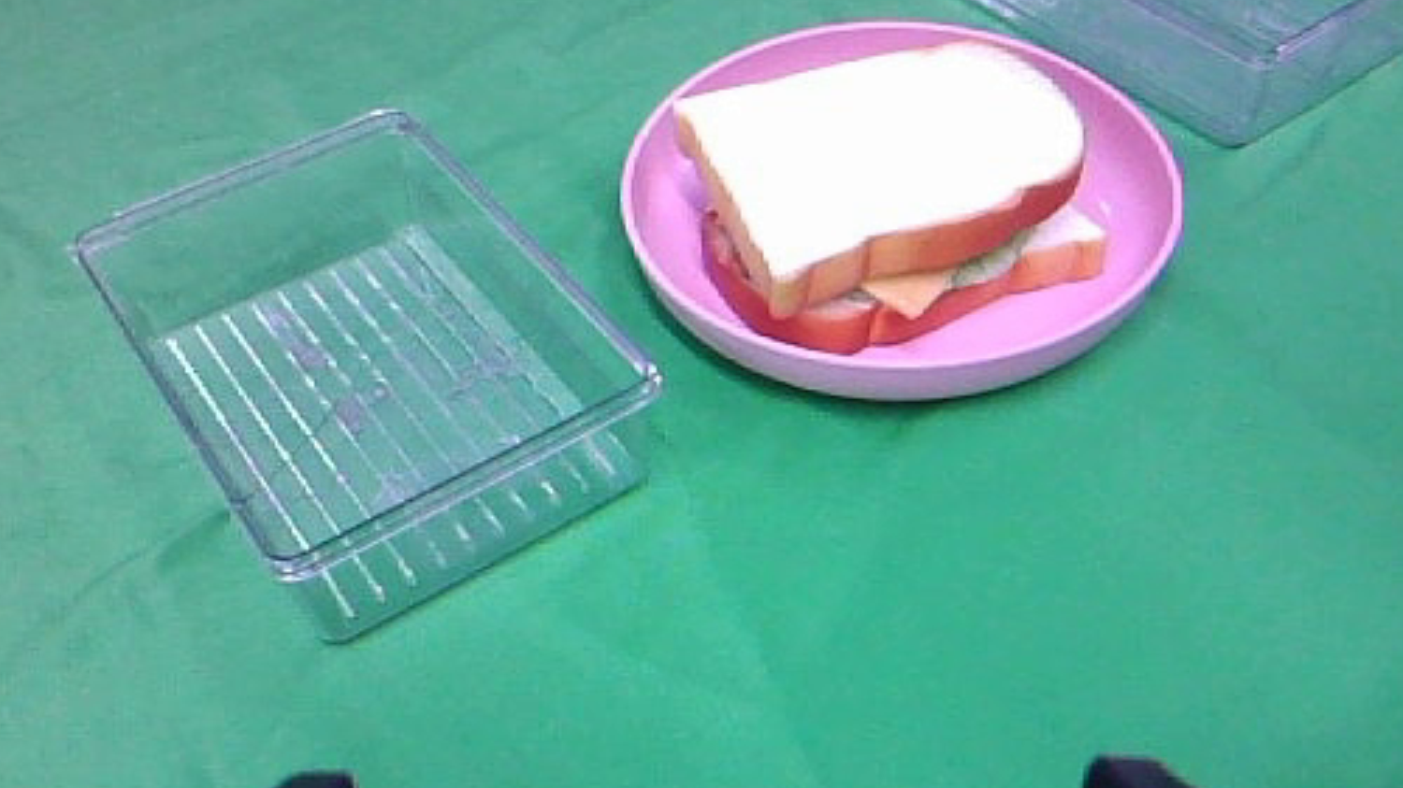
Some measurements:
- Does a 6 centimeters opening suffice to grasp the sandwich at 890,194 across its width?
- No
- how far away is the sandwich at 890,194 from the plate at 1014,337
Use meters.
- 0.07 meters
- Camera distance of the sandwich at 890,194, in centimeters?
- 49 centimeters
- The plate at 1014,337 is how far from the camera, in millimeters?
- 502 millimeters
